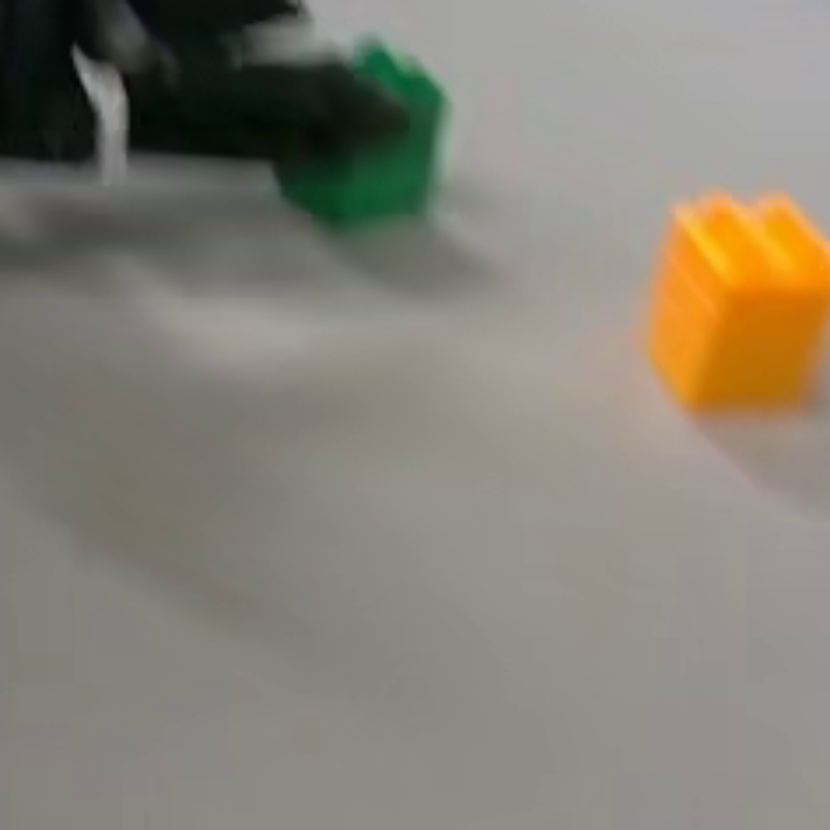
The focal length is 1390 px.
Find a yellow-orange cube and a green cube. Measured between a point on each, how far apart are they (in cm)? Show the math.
Yellow-orange cube: pixel (754, 274), depth ~ 32.7 cm
Green cube: pixel (386, 183), depth ~ 39.6 cm
Difference in the image plane ~ 8.9 cm
Depth difference = 39.6 - 32.7 = 6.9 cm
Total distance = sqrt(difference in the image plane**2 + depth difference**2) = sqrt(8.9**2 + 6.9**2) = 11.3 cm
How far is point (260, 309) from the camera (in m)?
0.359
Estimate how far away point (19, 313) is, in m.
0.343
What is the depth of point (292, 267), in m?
0.377
